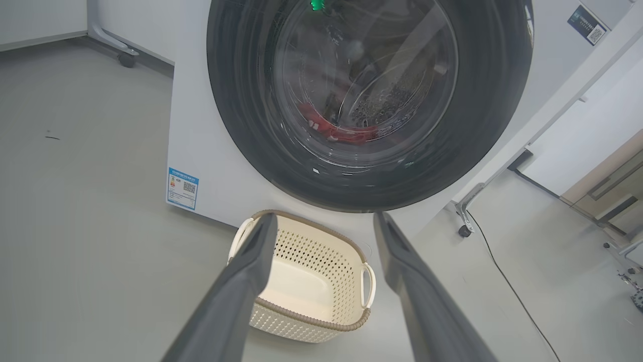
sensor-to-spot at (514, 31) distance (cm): 29.9
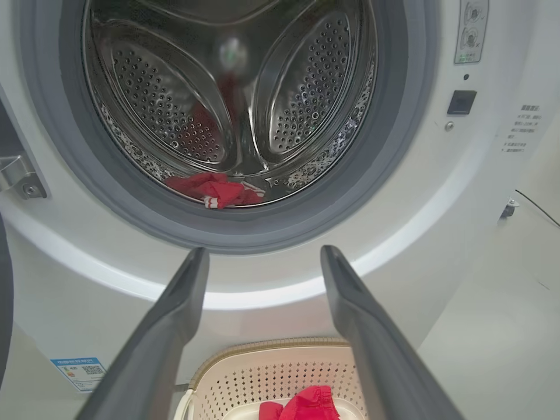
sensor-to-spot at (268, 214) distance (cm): 32.4
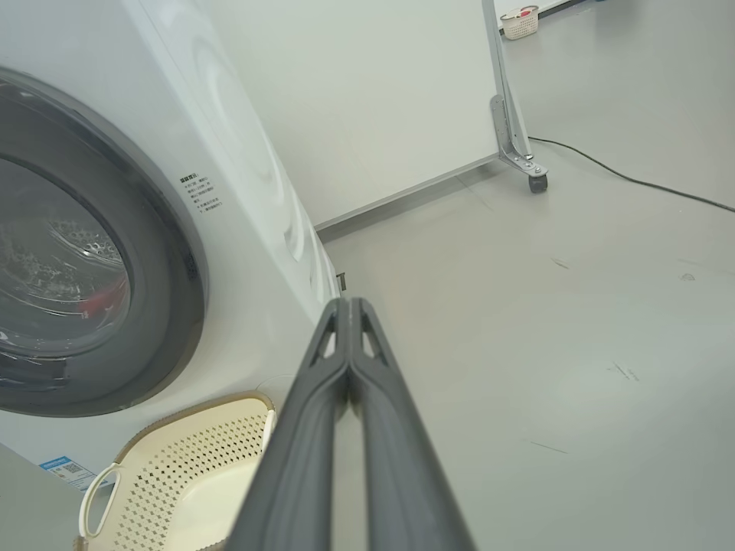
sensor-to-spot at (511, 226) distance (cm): 90.8
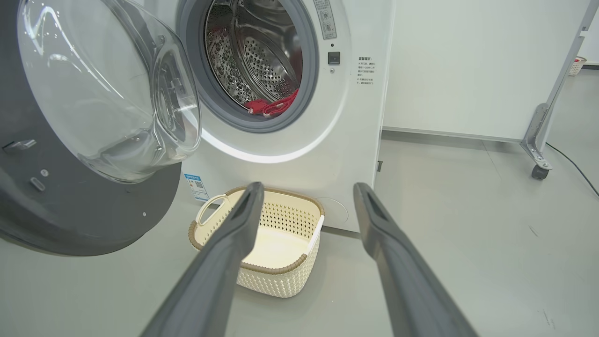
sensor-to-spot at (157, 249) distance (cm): 63.2
